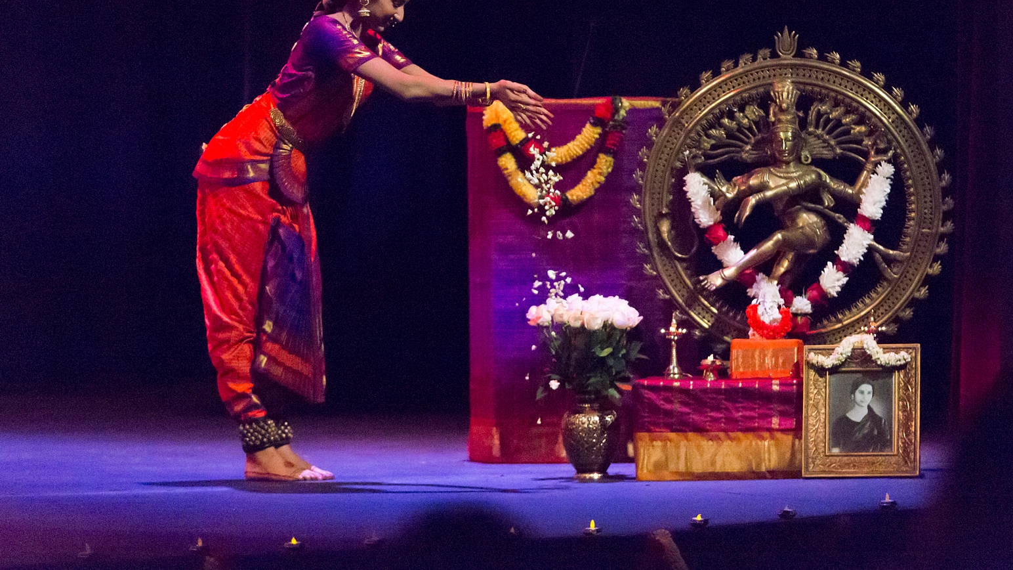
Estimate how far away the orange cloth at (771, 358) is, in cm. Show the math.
Edge pixels: (730, 358), (803, 358)
Real size ≈ 26.8 cm
Size in pixels = 803 - 730 = 73 px
Focal length ≈ 3100 px
Depth = focal length · real size / size in pixels = 3100 · 26.8 / 73 = 1138.1 cm
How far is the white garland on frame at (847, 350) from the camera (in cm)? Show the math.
Edge pixels: (805, 359), (909, 355)
Real size ≈ 36.4 cm
Size in pixels = √((909 - 805)² + (359 - 355)²) = 104 px
Depth = focal length · real size / size in pixels = 3100 · 36.4 / 104 = 1085.0 cm
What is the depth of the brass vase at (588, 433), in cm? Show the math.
Edge pixels: (589, 396), (587, 481)
Real size ≈ 30.1 cm
Size in pixels = √((589 - 587)² + (481 - 396)²) = 85 px
Depth = focal length · real size / size in pixels = 3100 · 30.1 / 85 = 1097.8 cm
